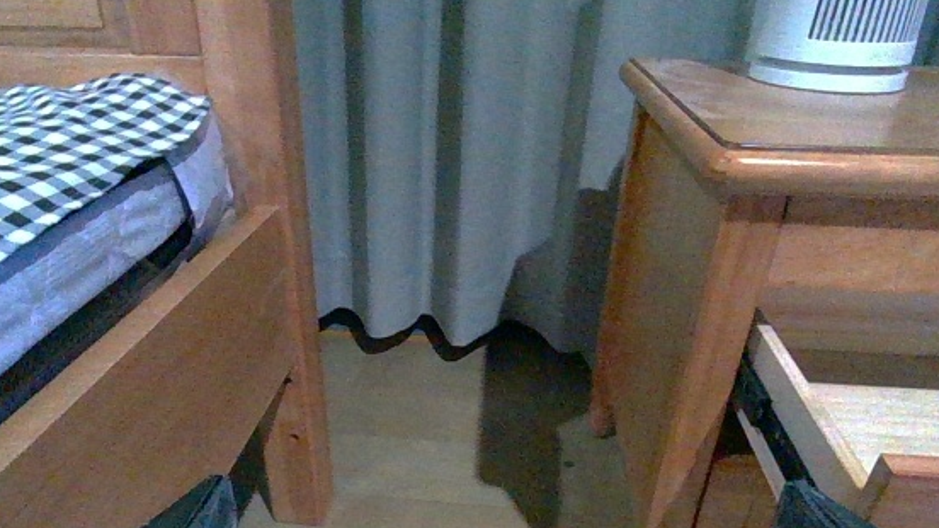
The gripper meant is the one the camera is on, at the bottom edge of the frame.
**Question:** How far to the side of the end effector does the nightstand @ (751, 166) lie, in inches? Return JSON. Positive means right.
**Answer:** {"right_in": 7}

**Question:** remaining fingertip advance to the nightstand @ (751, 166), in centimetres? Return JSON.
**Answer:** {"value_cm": 32}

